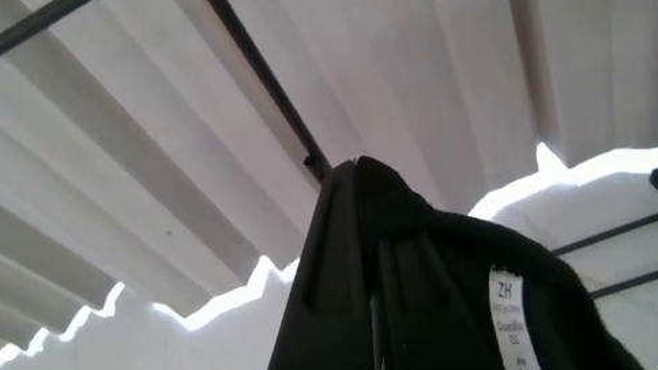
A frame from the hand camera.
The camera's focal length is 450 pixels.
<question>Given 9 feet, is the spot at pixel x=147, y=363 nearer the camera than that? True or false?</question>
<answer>True.</answer>
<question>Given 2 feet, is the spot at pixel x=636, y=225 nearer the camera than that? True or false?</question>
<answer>False.</answer>
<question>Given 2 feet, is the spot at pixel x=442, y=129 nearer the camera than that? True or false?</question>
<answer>False.</answer>
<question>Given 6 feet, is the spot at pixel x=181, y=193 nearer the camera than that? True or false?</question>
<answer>True.</answer>
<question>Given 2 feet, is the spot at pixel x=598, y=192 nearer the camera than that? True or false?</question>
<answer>False.</answer>
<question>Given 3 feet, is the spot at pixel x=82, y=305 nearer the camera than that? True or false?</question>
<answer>False.</answer>
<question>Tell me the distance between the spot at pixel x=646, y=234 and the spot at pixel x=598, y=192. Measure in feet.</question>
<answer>0.6</answer>
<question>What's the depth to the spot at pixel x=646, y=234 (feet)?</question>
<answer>3.8</answer>
